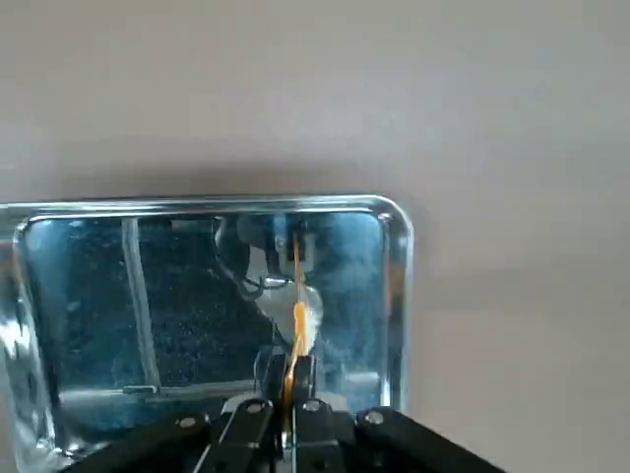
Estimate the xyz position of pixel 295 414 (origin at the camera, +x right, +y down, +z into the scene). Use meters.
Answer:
(-0.006, 0.049, 0.105)

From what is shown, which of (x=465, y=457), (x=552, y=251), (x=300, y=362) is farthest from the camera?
(x=552, y=251)

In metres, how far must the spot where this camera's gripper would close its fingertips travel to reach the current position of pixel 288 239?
0.113

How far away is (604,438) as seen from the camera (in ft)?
0.975

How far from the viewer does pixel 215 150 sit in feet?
0.798

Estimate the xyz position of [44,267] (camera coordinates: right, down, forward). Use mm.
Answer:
(-178, 19, 248)

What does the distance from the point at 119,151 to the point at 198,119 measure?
0.054 m

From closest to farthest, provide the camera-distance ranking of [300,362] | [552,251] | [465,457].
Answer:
[465,457] < [300,362] < [552,251]

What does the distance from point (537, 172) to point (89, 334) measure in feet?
1.069

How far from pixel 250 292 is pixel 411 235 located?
11.6cm

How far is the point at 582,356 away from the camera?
28.3cm

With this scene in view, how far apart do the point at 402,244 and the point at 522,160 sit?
98mm

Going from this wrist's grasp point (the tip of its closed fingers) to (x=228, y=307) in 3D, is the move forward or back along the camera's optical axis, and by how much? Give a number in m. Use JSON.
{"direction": "forward", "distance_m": 0.108}

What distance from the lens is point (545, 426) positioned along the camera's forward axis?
294 mm

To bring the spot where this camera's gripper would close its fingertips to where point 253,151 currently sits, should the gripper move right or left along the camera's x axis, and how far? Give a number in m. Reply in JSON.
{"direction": "left", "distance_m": 0.032}

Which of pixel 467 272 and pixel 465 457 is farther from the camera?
pixel 467 272

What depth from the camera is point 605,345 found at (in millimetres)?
282

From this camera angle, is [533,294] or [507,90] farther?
[533,294]

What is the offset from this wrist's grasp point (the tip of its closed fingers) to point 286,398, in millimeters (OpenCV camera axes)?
(-1, -4, -36)

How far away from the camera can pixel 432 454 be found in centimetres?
8.6

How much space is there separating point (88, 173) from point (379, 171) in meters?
0.188

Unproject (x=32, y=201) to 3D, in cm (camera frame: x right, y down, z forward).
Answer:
(-18.3, -2.4, 24.4)

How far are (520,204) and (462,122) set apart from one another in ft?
0.228

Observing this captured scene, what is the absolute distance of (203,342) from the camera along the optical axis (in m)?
0.268

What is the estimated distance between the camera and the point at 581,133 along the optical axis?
0.250 metres

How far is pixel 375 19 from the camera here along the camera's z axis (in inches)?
9.12

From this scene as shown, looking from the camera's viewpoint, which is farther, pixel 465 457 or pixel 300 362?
pixel 300 362
